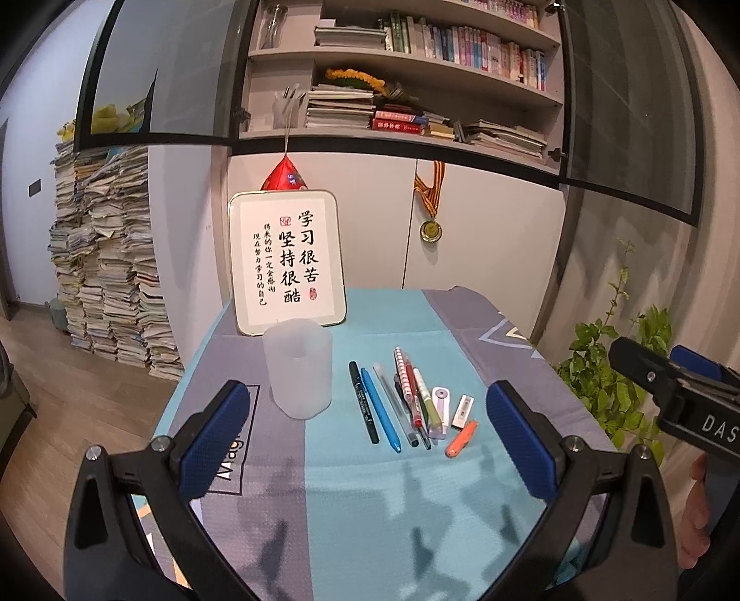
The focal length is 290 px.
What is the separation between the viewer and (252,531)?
0.169 metres

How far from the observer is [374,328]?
0.497 meters

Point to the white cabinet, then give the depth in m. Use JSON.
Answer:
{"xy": [481, 245], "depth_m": 0.803}

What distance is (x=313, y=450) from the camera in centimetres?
26.3

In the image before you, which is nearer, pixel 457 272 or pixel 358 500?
pixel 358 500

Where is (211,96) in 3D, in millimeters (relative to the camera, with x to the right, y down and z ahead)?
(-399, -511, 480)

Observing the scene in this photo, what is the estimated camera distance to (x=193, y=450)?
6.2cm

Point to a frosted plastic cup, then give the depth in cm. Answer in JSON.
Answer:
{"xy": [299, 366], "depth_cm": 26.7}

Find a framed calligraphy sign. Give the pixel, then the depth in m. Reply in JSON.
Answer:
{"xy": [288, 261], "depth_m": 0.457}

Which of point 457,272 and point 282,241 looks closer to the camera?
point 282,241

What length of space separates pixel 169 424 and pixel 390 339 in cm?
35.9

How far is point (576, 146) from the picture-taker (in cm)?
64.9

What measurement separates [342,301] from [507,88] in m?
0.864

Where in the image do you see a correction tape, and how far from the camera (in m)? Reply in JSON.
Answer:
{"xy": [440, 412], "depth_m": 0.312}

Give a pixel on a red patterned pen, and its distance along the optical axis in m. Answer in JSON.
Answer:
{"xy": [407, 386], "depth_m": 0.342}

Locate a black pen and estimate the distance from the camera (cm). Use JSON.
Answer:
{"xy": [364, 401], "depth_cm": 33.2}

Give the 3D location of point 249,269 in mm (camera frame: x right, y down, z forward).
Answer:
(-198, -53, 431)

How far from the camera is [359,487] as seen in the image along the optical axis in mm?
228

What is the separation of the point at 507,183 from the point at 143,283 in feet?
4.225

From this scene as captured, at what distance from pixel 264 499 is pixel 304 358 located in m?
0.146

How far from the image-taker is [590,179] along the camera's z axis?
0.671 metres

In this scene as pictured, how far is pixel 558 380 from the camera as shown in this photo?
0.382m

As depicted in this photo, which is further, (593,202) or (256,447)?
(593,202)
